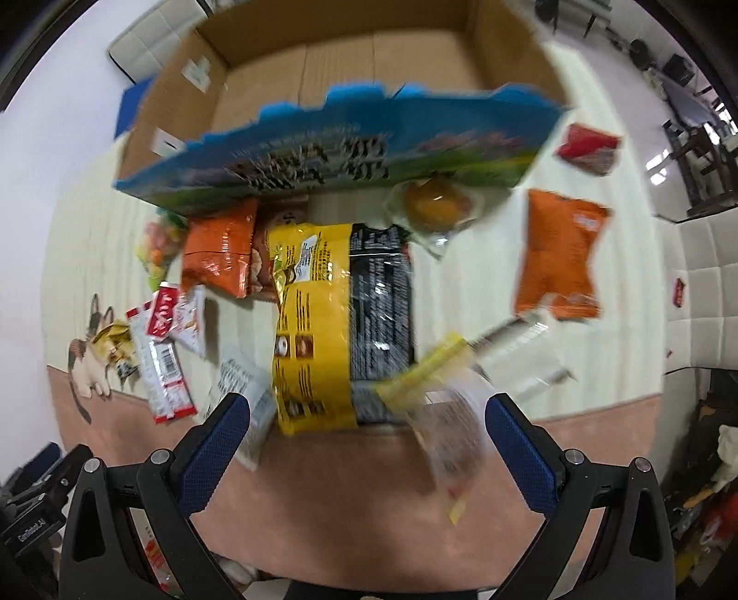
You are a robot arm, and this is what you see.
Prompt: Between the surface at (411, 514) and the surface at (217, 307), what's the distance in cm?
Response: 29.7 centimetres

Prompt: I need to know: is the surface at (491, 201) over 50 centimetres from the camera? Yes or no?
Response: no

Prompt: What's the depth of the surface at (546, 284) in this frame in cm?
Response: 20.9 centimetres

Prompt: Tell me the distance from the viewpoint to the surface at (239, 310). Report lengths in cm.
Response: 26.5 centimetres

